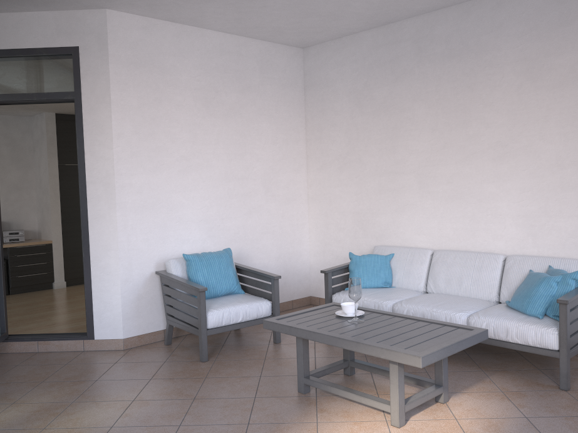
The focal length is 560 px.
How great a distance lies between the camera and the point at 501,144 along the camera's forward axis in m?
4.59

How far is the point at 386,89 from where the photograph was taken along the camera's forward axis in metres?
5.41

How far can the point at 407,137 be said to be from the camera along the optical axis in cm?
527

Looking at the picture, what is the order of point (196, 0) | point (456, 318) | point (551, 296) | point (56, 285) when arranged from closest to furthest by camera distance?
point (551, 296) < point (456, 318) < point (196, 0) < point (56, 285)

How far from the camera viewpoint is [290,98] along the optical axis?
6102 millimetres

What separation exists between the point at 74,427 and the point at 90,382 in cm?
79

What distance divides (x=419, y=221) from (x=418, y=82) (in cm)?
130

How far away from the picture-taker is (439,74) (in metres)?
4.97

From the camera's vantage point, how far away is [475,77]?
472cm

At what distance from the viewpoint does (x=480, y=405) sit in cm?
337

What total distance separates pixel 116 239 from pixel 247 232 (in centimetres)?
141

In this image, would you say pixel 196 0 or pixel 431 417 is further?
pixel 196 0

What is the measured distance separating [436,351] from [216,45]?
3754 mm

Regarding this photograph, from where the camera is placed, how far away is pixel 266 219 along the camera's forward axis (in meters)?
5.90

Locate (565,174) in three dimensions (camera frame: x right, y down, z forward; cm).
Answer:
(213, -32, 423)

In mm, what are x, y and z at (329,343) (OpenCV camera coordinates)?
(240, 758, 3318)

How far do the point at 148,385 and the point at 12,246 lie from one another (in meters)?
5.29

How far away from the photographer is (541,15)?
4.28 m

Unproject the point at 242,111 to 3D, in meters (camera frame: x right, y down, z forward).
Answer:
(-0.47, -1.07, 5.65)

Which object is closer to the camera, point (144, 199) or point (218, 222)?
point (144, 199)

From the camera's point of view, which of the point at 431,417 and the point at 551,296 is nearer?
the point at 431,417

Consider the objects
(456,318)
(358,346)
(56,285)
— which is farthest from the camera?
(56,285)

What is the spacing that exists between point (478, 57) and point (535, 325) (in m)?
2.31
